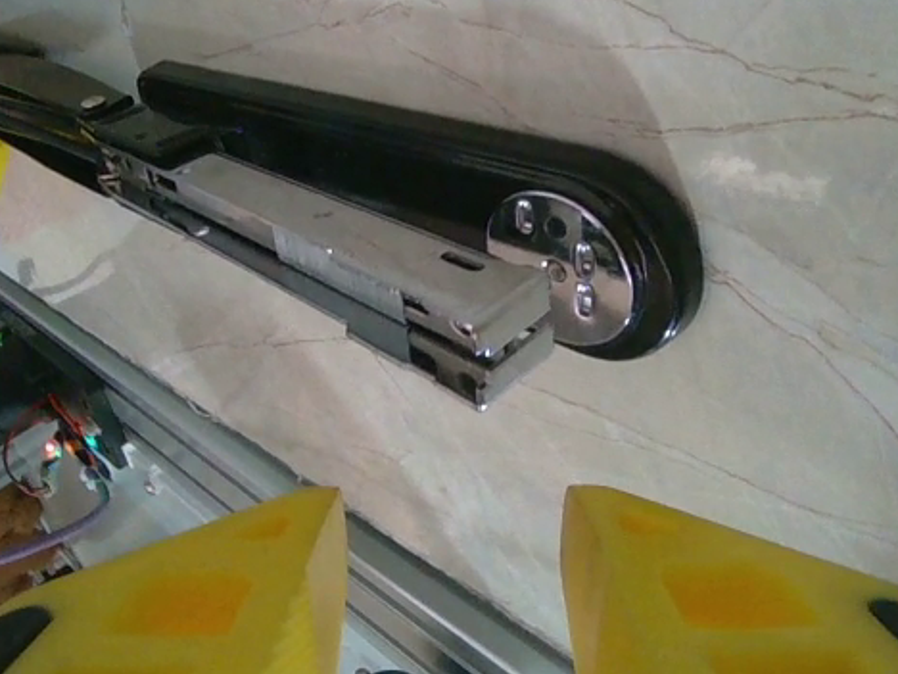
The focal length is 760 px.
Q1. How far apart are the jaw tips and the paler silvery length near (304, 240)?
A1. It's 2.2 in.

